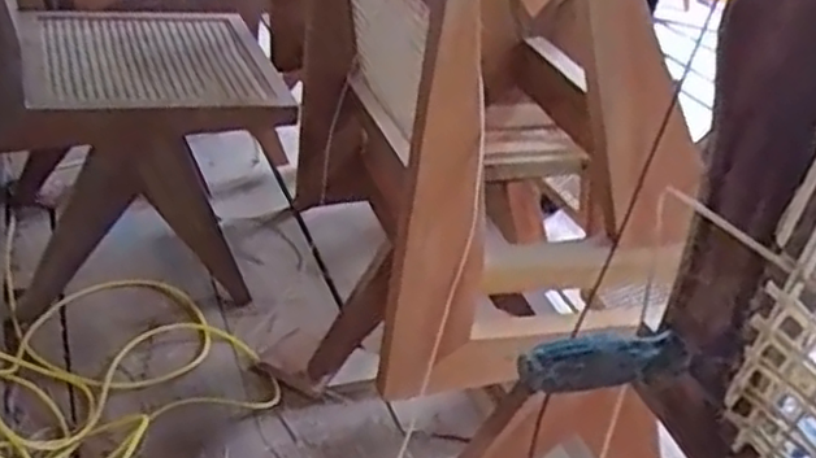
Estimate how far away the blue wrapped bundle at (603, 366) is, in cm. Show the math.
Edge pixels: (518, 372), (685, 347)
Physical size: about 8.1 cm
Apparent size = sqrt((685 - 518)^2 + (372 - 347)^2) = 169 px
Focal length: about 860 px
Distance from the camera = focal length * physical size / apparent size = 860 * 8.1 / 169 = 41.2 cm
